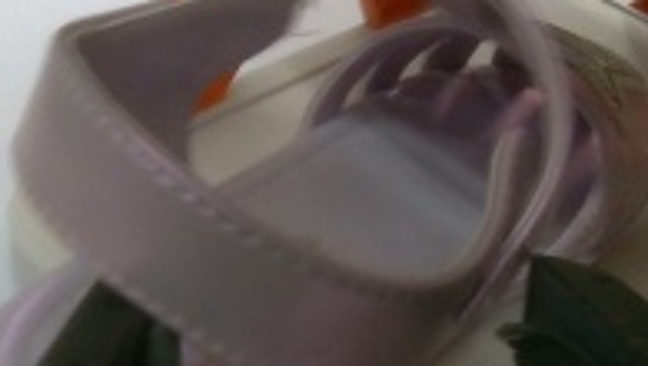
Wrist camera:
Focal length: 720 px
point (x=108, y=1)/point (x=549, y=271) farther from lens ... point (x=108, y=1)
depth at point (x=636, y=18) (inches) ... 11.6
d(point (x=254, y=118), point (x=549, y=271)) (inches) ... 4.5
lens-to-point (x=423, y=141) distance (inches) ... 7.3
